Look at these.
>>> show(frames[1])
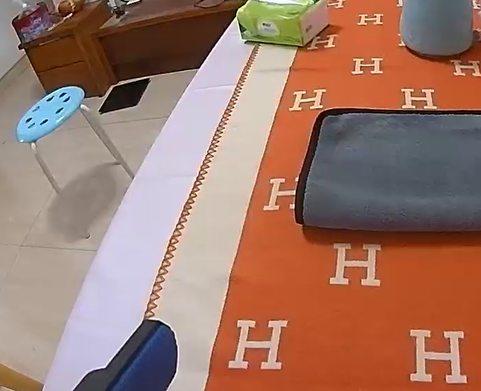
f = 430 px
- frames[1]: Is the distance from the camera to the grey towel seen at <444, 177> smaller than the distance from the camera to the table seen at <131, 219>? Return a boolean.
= true
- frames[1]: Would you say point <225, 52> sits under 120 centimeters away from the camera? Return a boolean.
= true
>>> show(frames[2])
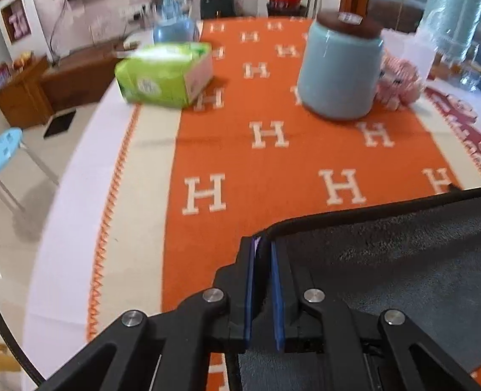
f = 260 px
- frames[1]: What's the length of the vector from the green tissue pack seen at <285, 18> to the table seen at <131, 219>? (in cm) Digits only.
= 41.4
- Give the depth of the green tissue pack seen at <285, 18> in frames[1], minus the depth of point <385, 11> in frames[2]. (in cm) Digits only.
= -34.4
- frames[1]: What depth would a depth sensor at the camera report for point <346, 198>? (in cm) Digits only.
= 40.8
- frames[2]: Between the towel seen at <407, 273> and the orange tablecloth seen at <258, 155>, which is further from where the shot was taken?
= orange tablecloth
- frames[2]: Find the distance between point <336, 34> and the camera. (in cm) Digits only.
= 24.9
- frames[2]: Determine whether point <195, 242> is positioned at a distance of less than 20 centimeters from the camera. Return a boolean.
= false
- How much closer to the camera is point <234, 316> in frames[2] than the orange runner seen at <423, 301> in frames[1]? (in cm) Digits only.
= 26.3
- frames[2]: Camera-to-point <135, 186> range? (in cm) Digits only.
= 29.2
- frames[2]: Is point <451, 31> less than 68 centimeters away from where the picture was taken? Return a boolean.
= true
